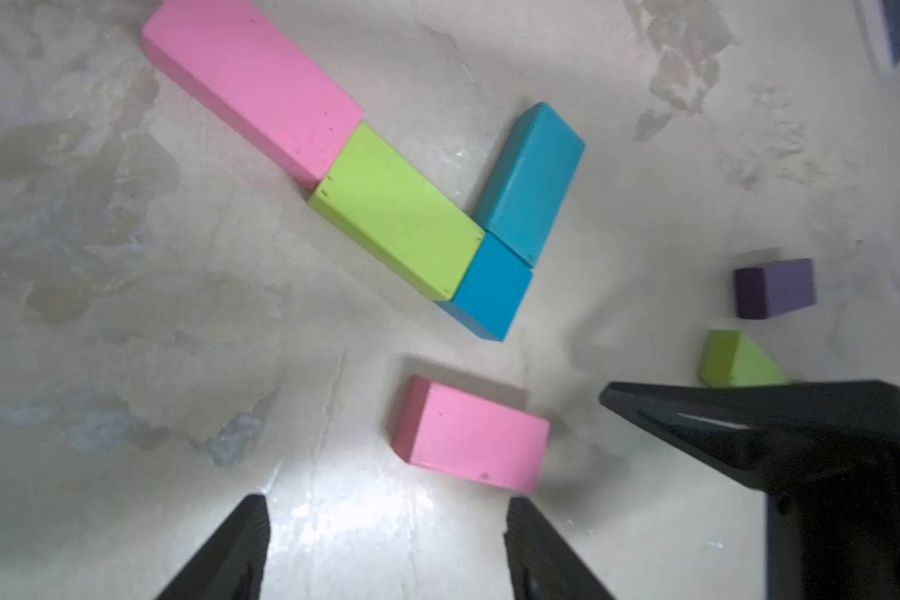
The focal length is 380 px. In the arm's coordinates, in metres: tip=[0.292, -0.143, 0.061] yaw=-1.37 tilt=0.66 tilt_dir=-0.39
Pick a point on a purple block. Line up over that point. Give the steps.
Purple block: pixel (773, 288)
Going straight down, the gripper lands at: (346, 461)
Offset right in the picture ~ 0.256 m
Offset up in the picture ~ 0.066 m
Picture right, in the arm's axes = (cos(yaw), sin(yaw)) = (cos(-1.37), sin(-1.37)) = (0.199, -0.980)
Picture up, in the arm's axes = (-sin(yaw), cos(yaw)) = (0.980, 0.199)
Move = offset right * picture right + offset up * picture up = 0.256 * (0.199, -0.980) + 0.066 * (0.980, 0.199) = (0.116, -0.238) m
Target = tip + move = (0.292, -0.143) + (0.116, -0.238) = (0.408, -0.381) m
Length of the move = sqrt(0.116**2 + (-0.238)**2) = 0.265 m
Lined up already (within 0.02 m)? 0.265 >= 0.02, so no
